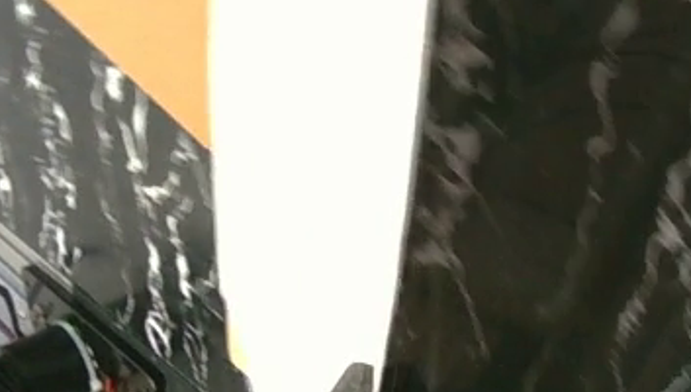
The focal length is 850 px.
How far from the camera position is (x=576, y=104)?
276 mm

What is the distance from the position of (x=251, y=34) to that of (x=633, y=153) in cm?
19.1

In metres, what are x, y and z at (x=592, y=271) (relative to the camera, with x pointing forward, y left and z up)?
(0.290, -0.087, -0.026)

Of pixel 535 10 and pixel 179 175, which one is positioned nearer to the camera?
pixel 535 10

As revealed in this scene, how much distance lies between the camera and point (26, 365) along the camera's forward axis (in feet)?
2.05

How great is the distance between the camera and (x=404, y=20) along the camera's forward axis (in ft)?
1.04

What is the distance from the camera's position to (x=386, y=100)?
1.107ft

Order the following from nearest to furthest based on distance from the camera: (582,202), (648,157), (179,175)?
(648,157), (582,202), (179,175)

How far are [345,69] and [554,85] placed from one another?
10.0 cm

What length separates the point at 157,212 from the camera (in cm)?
52.1

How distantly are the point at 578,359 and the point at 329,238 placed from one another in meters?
0.14

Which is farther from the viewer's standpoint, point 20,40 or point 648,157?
point 20,40

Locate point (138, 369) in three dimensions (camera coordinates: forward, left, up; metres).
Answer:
(0.617, 0.148, -0.126)

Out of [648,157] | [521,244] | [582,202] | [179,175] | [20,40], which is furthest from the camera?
[20,40]

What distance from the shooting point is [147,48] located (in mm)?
463

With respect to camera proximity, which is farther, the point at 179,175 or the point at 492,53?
the point at 179,175

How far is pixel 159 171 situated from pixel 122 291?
131 millimetres

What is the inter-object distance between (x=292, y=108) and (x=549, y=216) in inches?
5.39

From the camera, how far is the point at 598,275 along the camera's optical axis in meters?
0.29

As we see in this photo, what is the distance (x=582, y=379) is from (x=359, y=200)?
0.402ft

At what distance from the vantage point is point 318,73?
0.36 meters

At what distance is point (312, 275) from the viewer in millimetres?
416

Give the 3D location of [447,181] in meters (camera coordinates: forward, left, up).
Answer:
(0.330, -0.040, 0.005)
